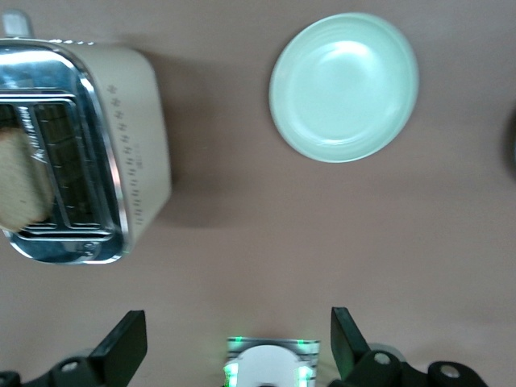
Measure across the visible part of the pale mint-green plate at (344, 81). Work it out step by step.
Actual size ≈ 20.0 cm
Opposite edges: (315, 23), (373, 153)
Apparent size = sqrt((373 - 315)^2 + (153 - 23)^2) = 142 px
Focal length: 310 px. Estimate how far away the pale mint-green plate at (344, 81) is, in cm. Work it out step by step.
Distance = focal length * actual size / apparent size = 310 * 20.0 / 142 = 43.7 cm
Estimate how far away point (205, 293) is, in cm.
62.6
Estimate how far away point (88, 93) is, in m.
0.295
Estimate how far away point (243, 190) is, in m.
0.530
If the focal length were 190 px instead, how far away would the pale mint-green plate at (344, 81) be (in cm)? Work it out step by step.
Distance = focal length * actual size / apparent size = 190 * 20.0 / 142 = 26.8 cm
